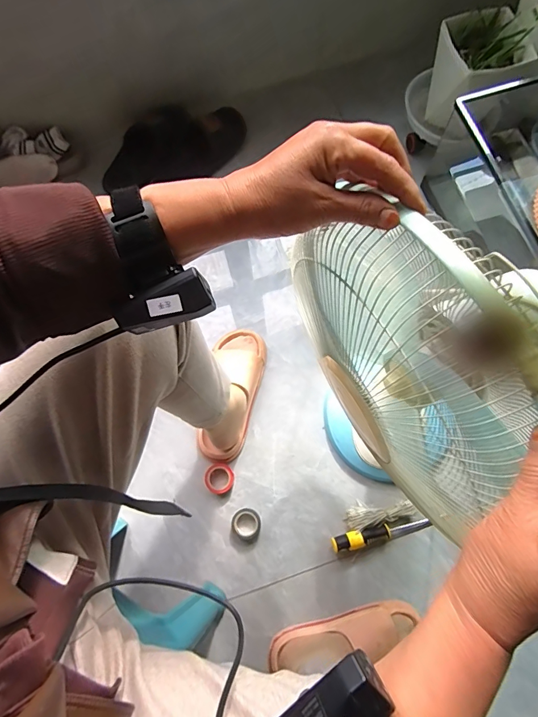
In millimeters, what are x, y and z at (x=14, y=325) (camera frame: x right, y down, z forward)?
(-171, -22, 273)

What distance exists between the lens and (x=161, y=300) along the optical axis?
29.0 centimetres

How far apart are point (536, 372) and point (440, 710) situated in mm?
202

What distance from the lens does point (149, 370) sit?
1.353 feet

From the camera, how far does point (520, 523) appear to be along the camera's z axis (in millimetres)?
232

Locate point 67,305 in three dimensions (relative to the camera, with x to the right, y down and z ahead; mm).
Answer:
(-141, -37, 284)

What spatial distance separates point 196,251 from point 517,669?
0.849m

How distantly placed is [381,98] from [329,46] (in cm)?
24.3

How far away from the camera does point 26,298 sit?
0.263 m

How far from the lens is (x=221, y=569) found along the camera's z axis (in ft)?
2.412

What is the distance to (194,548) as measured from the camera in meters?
0.749

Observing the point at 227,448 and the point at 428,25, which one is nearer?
the point at 227,448

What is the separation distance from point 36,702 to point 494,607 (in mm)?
250

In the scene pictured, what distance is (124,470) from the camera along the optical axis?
42.4 centimetres

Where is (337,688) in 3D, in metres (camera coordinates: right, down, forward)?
(0.039, 0.186, 0.221)

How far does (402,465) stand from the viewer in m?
0.437

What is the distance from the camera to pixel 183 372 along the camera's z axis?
48.4 centimetres

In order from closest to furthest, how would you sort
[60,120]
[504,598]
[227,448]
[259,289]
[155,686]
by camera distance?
1. [504,598]
2. [155,686]
3. [227,448]
4. [259,289]
5. [60,120]

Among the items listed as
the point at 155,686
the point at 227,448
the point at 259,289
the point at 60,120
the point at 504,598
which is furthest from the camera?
the point at 60,120

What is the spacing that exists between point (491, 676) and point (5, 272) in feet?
1.242

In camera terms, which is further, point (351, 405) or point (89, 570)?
point (351, 405)

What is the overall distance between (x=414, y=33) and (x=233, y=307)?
887 mm

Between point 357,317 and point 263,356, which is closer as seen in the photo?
point 357,317
